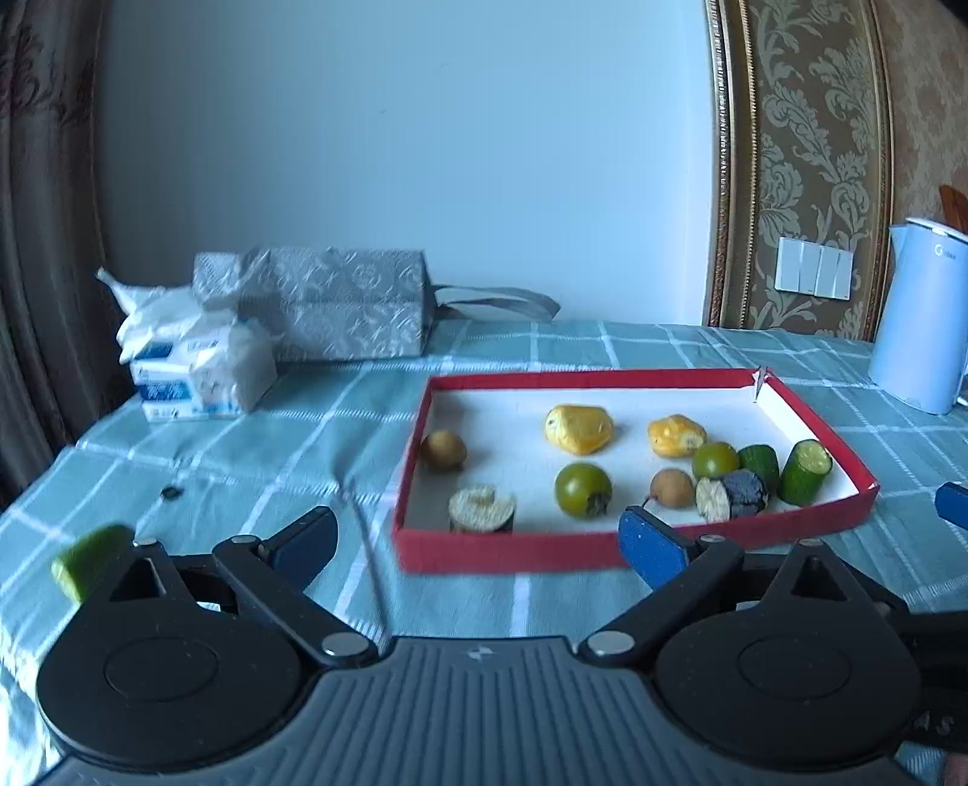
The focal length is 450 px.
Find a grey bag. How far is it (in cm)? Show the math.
Position in the image: (334, 304)
Opposite edges: (376, 251), (376, 357)
Size in pixels = 357 − 251 = 106 px
True size ≈ 11.4 cm
Distance from the camera = focal length × true size ÷ size in pixels = 450 × 11.4 ÷ 106 = 48.4 cm
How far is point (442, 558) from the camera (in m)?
0.219
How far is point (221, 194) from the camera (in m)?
0.704
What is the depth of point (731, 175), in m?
0.535
